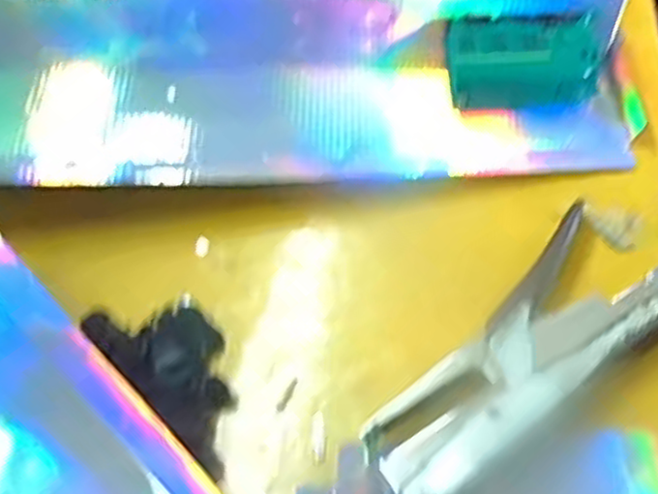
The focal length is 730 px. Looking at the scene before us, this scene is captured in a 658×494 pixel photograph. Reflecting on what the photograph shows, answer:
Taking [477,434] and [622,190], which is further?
[622,190]

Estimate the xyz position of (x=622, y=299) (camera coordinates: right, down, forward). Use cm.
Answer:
(14.9, 2.7, 35.5)

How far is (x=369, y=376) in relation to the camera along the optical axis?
0.398 meters

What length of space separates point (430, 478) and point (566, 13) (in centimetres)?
28.8

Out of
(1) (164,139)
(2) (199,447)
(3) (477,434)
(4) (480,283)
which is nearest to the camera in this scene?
(3) (477,434)

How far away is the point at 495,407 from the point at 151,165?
0.261 m

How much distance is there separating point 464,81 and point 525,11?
64mm

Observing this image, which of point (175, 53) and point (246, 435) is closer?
point (246, 435)

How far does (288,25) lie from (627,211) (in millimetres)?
243

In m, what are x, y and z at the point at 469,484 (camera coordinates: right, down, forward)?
(0.061, 0.102, 0.311)

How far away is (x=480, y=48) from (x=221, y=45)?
16.8 cm

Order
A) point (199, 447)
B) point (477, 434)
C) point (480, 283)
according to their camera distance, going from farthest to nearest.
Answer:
point (480, 283) > point (199, 447) > point (477, 434)

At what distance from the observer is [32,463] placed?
0.379 m

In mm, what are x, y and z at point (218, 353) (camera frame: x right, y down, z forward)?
(-59, 57, 410)

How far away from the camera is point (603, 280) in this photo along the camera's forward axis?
0.376 m

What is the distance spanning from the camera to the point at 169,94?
18.62 inches

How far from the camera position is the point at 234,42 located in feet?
1.559

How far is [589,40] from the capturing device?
422 mm

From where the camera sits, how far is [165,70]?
0.475 meters

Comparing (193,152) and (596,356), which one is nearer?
(596,356)

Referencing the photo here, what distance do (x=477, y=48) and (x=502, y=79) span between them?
0.024 metres

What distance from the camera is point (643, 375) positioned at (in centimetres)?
33.2

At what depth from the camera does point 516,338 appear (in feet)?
1.143
